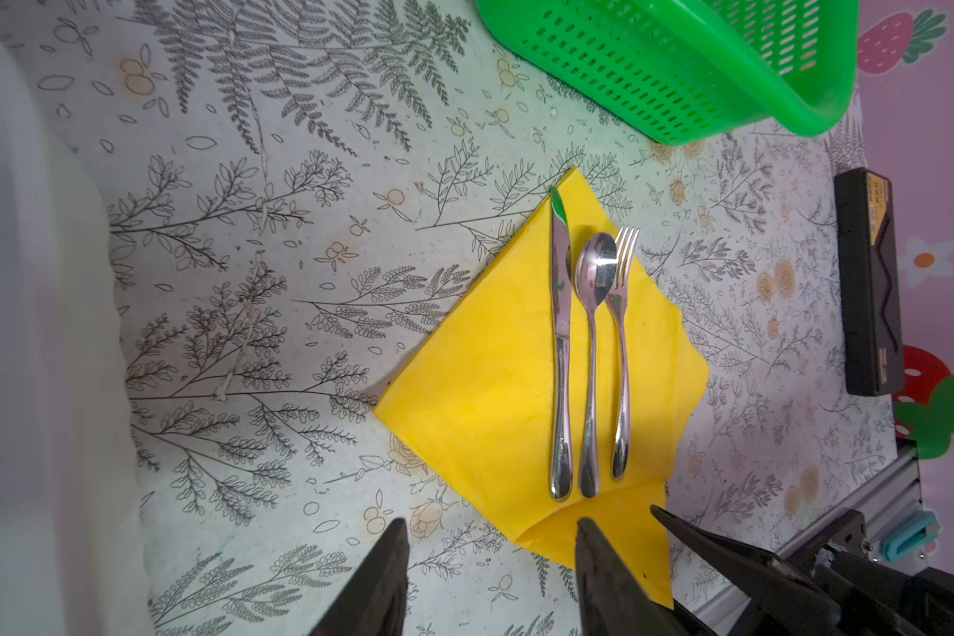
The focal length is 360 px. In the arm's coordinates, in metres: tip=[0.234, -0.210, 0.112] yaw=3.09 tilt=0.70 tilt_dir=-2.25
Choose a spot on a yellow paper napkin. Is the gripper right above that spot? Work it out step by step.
Yellow paper napkin: pixel (464, 405)
Where the gripper would land: (401, 453)
Error right in the picture ~ 0.033 m
Error up in the picture ~ 0.023 m
Picture right, in the arm's axes = (cos(yaw), sin(yaw)) = (cos(3.09), sin(3.09)) = (-0.999, 0.052)
Picture up, in the arm's axes = (-sin(yaw), cos(yaw)) = (-0.052, -0.999)
Move = error right * picture right + error up * picture up = 0.033 * (-0.999, 0.052) + 0.023 * (-0.052, -0.999) = (-0.034, -0.021) m
New position = tip + move = (0.234, -0.210) + (-0.034, -0.021) = (0.200, -0.231) m
Distance to move = sqrt((-0.034)**2 + (-0.021)**2) = 0.040 m
Lined up (within 0.02 m)? 0.040 >= 0.02, so no
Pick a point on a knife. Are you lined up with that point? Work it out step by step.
Knife: pixel (559, 223)
Where the gripper would land: (401, 453)
Error right in the picture ~ 0.098 m
Error up in the picture ~ 0.129 m
Picture right, in the arm's axes = (cos(yaw), sin(yaw)) = (cos(3.09), sin(3.09)) = (-0.999, 0.052)
Picture up, in the arm's axes = (-sin(yaw), cos(yaw)) = (-0.052, -0.999)
Move = error right * picture right + error up * picture up = 0.098 * (-0.999, 0.052) + 0.129 * (-0.052, -0.999) = (-0.105, -0.124) m
New position = tip + move = (0.234, -0.210) + (-0.105, -0.124) = (0.129, -0.334) m
Distance to move = sqrt((-0.105)**2 + (-0.124)**2) = 0.162 m
Lined up (within 0.02 m)? 0.162 >= 0.02, so no
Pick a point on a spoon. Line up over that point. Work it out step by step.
Spoon: pixel (599, 257)
Where the gripper would land: (401, 453)
Error right in the picture ~ 0.118 m
Error up in the picture ~ 0.107 m
Picture right, in the arm's axes = (cos(yaw), sin(yaw)) = (cos(3.09), sin(3.09)) = (-0.999, 0.052)
Picture up, in the arm's axes = (-sin(yaw), cos(yaw)) = (-0.052, -0.999)
Move = error right * picture right + error up * picture up = 0.118 * (-0.999, 0.052) + 0.107 * (-0.052, -0.999) = (-0.123, -0.101) m
New position = tip + move = (0.234, -0.210) + (-0.123, -0.101) = (0.111, -0.311) m
Distance to move = sqrt((-0.123)**2 + (-0.101)**2) = 0.159 m
Lined up before the move (within 0.02 m)? 0.159 >= 0.02, so no
